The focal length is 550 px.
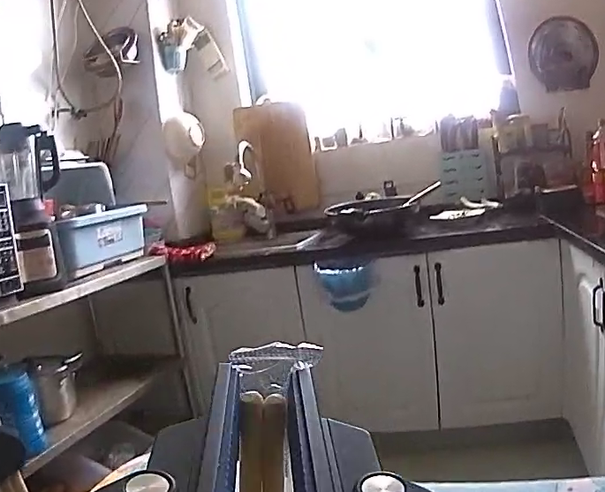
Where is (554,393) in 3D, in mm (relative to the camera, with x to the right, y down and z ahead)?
(803, 461, 1545)

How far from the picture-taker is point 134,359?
5.883 feet

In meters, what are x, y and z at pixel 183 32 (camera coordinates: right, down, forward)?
(-0.483, -0.888, 2.089)

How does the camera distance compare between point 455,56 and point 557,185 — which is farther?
point 455,56

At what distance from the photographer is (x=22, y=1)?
162.9 centimetres

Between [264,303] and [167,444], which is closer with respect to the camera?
[167,444]

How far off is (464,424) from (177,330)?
3.284ft

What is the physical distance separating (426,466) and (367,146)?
1.26m

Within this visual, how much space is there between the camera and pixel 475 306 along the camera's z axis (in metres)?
1.57

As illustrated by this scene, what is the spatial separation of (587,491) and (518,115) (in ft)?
5.52

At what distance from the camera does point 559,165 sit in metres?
1.84

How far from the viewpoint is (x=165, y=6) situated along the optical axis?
83.29 inches

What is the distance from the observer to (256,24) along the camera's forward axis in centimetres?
231.2

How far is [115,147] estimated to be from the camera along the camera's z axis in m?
2.02

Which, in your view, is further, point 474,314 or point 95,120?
point 95,120

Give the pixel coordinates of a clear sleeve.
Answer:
[276,353]

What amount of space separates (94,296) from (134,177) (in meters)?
0.50

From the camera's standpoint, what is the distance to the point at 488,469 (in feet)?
4.68
